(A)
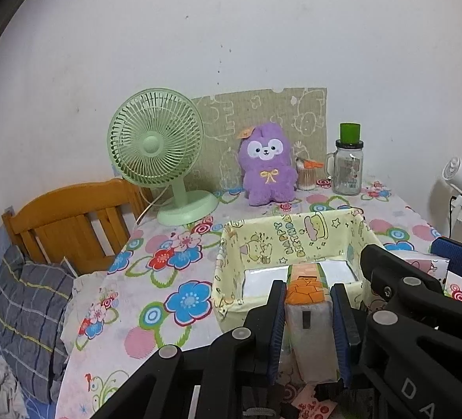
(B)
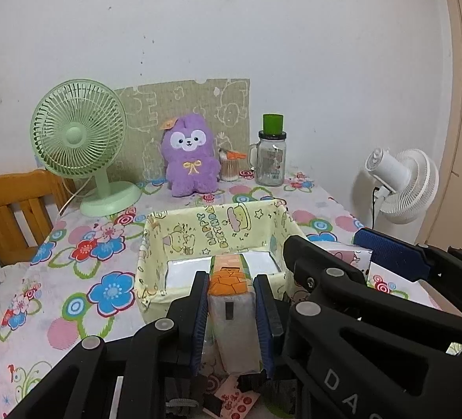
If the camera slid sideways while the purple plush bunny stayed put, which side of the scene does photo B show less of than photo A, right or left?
left

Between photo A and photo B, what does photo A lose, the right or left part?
right

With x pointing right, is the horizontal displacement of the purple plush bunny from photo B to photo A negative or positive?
positive

